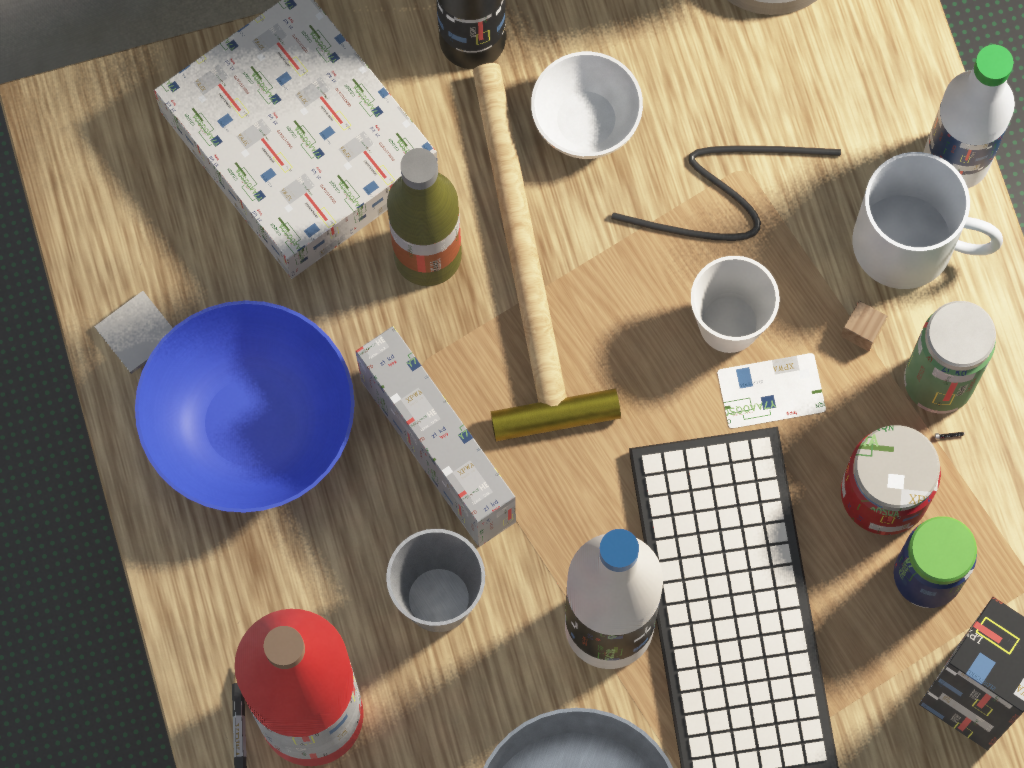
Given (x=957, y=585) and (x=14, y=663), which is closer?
(x=957, y=585)

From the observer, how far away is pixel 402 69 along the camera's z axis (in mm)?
2767

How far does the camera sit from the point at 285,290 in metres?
2.712

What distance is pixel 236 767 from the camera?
8.498ft

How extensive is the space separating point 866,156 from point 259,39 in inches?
21.53

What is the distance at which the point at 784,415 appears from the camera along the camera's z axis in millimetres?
2678

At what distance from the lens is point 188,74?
270.6cm

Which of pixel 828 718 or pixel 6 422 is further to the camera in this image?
pixel 6 422

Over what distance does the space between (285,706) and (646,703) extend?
1.250ft

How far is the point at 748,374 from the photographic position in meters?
2.688

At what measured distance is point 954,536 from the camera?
254.3 cm

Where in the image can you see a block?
(864, 326)

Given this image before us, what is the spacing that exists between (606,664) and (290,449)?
332 millimetres

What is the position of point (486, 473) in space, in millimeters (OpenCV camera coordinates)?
(-21, 74, 2568)

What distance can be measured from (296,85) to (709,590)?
1.868 feet

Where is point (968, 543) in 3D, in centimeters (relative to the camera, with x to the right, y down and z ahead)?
(37.6, 13.1, 254.1)

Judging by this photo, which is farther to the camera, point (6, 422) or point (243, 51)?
point (6, 422)

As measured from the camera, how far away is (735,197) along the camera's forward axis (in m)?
2.727
